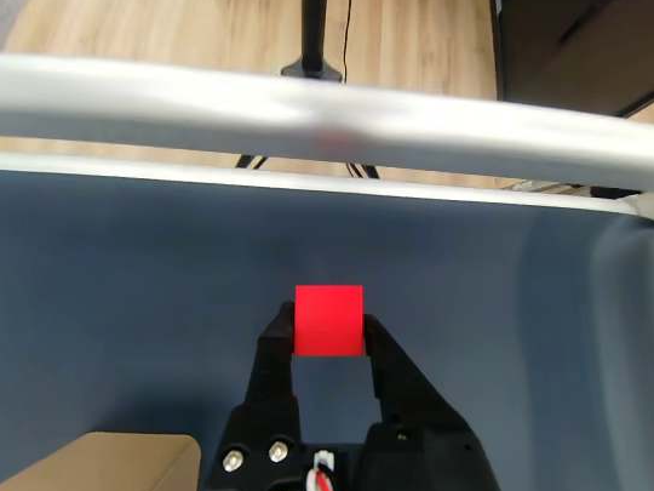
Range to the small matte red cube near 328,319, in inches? about 5.3 inches
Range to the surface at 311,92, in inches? about 4.7 inches
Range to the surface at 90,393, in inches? about 7.7 inches
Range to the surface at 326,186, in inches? about 9.0 inches
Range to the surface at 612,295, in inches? about 9.2 inches
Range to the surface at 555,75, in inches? about 36.8 inches
